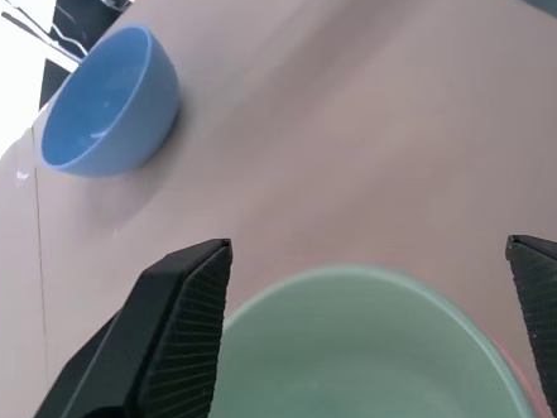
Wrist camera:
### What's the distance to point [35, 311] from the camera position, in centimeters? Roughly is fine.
44 centimeters

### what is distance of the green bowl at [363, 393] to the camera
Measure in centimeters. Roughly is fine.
18 centimeters

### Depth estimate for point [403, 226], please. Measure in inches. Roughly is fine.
9 inches

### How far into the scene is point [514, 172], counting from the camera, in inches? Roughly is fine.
8 inches

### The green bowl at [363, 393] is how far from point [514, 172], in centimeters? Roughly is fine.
11 centimeters

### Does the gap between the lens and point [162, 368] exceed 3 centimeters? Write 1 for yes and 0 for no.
1

